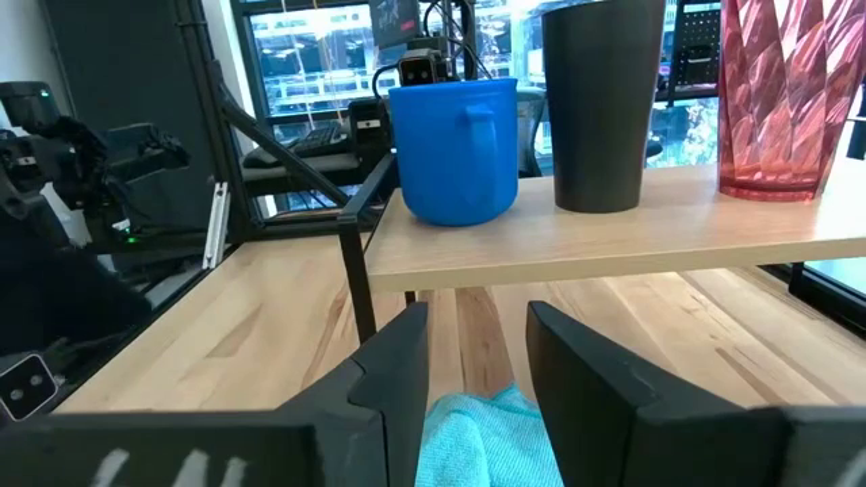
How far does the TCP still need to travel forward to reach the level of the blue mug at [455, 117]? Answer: About 17.2 cm, forward only.
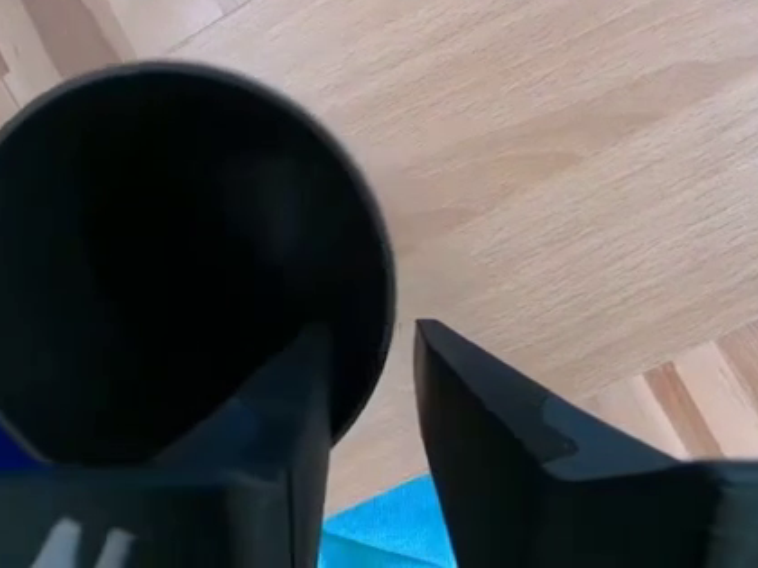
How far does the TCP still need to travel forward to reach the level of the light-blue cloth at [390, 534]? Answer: About 16.3 cm, forward only.
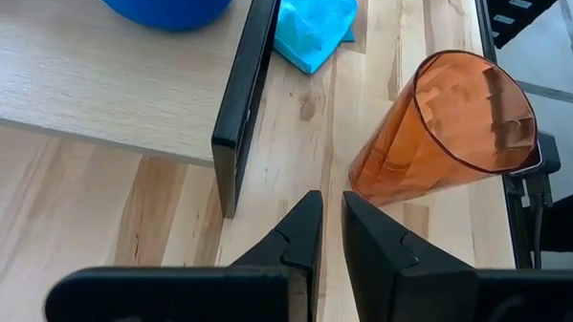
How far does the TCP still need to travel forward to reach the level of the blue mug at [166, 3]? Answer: About 7.9 cm, forward only.
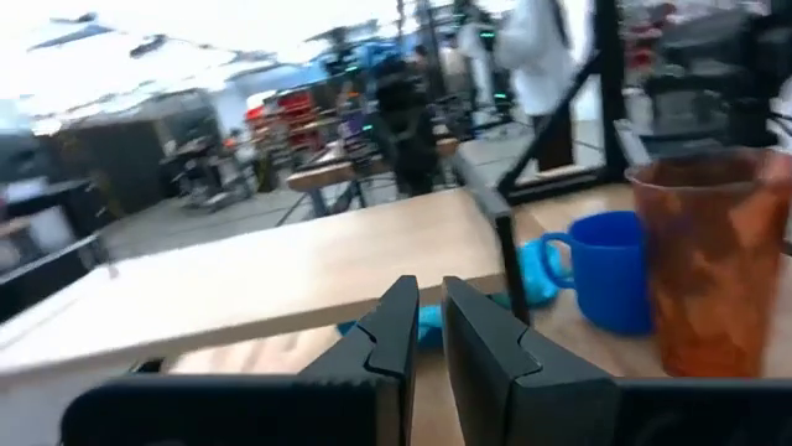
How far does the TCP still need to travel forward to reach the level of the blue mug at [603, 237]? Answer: About 28.0 cm, forward only.
